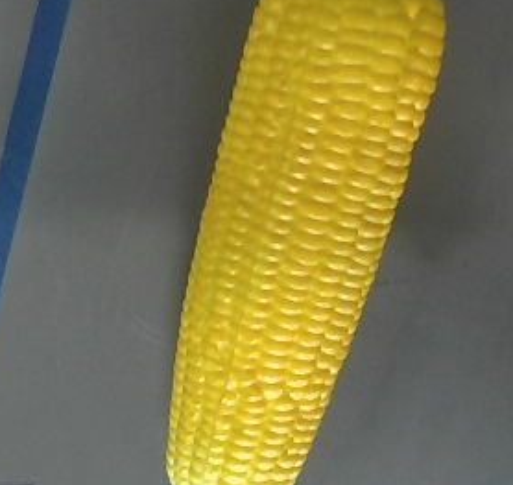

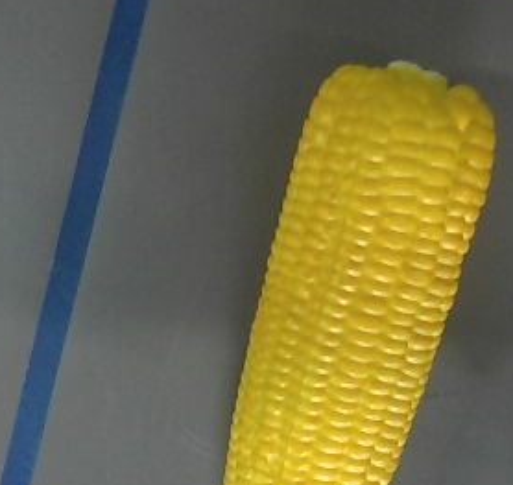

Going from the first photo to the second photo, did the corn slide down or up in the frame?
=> Down
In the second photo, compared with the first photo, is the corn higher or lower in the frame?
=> Lower
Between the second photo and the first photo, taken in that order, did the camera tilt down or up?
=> Down
